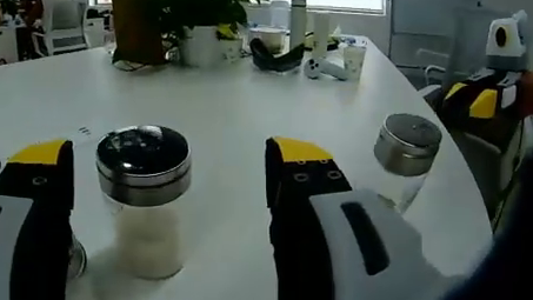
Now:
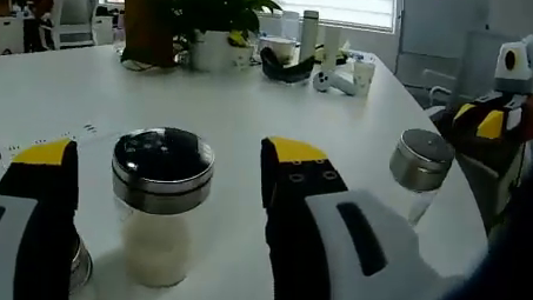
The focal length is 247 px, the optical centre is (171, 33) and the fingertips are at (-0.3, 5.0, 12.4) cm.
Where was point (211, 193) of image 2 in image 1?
[192, 184]
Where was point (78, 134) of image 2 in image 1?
[73, 137]
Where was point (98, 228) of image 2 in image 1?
[92, 226]
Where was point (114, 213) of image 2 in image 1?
[104, 210]
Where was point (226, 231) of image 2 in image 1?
[220, 222]
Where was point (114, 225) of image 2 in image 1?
[107, 222]
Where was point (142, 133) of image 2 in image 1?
[124, 131]
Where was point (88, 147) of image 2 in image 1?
[83, 149]
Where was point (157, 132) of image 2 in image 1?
[138, 129]
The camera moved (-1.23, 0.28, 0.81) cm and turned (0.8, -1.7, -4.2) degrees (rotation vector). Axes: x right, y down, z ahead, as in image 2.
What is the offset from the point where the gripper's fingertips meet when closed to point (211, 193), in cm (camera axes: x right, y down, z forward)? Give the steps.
Same point in image 1: (192, 184)
Lens distortion: too large to triangulate
Estimated depth ≈ 22.3 cm
Right of the camera ≈ 4.2 cm
Down from the camera ≈ 17.3 cm
Offset = (right, down, depth) - fingertips = (4.2, 17.3, 22.3) - (-0.3, 5.0, 12.4) = (4.5, 12.3, 9.9) cm
Would the fingertips close on that exact spot? no
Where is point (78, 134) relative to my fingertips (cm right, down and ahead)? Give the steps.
Same point in image 1: (73, 137)
Lens distortion: too large to triangulate
Estimated depth ≈ 32.5 cm
Right of the camera ≈ -13.9 cm
Down from the camera ≈ 15.1 cm
Offset = (right, down, depth) - fingertips = (-13.9, 15.1, 32.5) - (-0.3, 5.0, 12.4) = (-13.6, 10.1, 20.1) cm
Would the fingertips close on that exact spot? no
